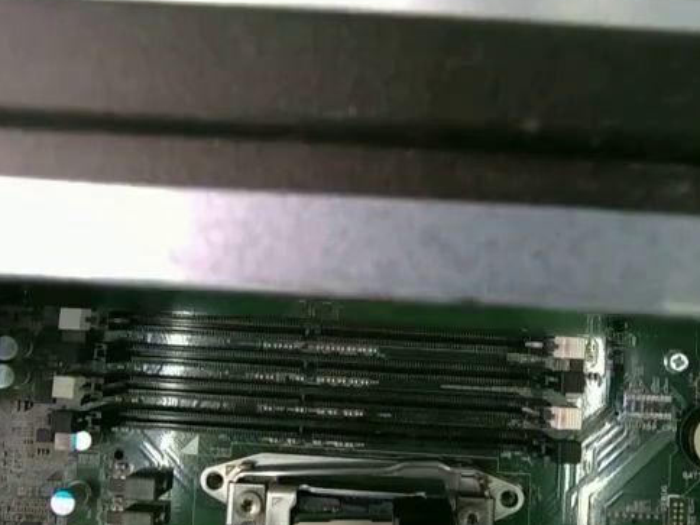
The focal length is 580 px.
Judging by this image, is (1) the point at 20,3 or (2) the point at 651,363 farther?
(2) the point at 651,363

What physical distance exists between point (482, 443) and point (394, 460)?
28 millimetres

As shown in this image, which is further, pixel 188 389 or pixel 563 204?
pixel 188 389

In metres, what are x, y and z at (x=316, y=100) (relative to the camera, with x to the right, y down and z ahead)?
(-0.002, -0.010, 0.037)

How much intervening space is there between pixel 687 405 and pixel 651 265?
17.2 centimetres

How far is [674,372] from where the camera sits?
0.176 metres

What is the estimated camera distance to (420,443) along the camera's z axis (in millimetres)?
178

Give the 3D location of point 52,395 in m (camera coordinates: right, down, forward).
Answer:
(-0.087, 0.039, 0.171)

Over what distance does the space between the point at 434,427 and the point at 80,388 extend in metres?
0.108

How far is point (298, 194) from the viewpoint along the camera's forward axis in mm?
37

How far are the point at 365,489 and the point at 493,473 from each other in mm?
41

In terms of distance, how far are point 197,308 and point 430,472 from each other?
0.091m

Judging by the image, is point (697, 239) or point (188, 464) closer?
point (697, 239)

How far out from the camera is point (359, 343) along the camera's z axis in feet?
0.600

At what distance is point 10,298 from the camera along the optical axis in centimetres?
19.4

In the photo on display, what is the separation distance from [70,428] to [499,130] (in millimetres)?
170

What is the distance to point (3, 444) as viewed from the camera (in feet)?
0.618

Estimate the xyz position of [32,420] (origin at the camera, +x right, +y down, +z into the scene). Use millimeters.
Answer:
(-103, 51, 189)

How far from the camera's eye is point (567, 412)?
0.527ft

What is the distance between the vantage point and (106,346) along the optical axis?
0.596 feet

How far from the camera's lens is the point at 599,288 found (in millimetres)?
36
